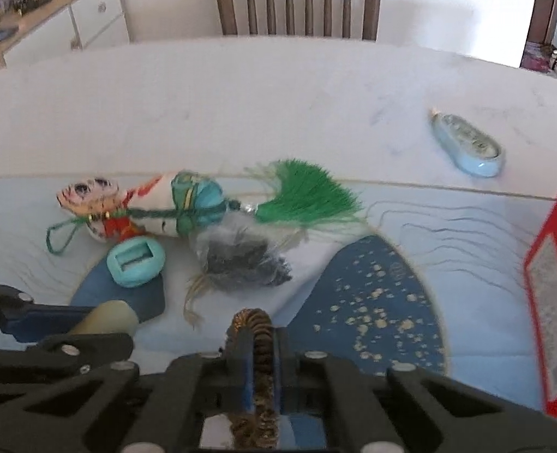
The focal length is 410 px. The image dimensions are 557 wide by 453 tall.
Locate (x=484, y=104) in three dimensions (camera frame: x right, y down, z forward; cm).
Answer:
(23.5, -14.0, 40.6)

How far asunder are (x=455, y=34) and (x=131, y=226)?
1.21 metres

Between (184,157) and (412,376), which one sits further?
(184,157)

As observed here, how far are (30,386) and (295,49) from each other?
0.49m

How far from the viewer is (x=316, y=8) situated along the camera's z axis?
1041mm

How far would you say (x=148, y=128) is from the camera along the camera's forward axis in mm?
392

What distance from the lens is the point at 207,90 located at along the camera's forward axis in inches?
17.13

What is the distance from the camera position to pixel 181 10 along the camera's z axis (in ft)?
3.67

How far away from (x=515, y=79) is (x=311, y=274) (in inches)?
16.57

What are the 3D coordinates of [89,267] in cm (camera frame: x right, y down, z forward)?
(-13.9, 2.9, 27.6)

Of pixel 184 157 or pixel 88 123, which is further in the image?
pixel 88 123

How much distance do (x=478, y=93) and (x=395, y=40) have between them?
2.775 ft

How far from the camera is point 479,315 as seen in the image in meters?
0.24

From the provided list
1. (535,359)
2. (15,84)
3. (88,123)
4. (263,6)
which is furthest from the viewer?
(263,6)

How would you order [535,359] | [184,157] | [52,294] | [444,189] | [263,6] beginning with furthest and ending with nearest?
[263,6] > [184,157] > [444,189] > [52,294] > [535,359]

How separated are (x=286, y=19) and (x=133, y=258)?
1031mm

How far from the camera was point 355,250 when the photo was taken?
27.8 cm

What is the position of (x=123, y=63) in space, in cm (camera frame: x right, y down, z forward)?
(-21.8, -23.3, 51.3)

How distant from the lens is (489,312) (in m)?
0.24

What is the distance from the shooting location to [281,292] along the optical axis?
257 millimetres

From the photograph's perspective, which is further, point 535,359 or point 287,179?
point 287,179

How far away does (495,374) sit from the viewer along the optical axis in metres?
0.21

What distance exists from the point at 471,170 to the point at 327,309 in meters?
0.19
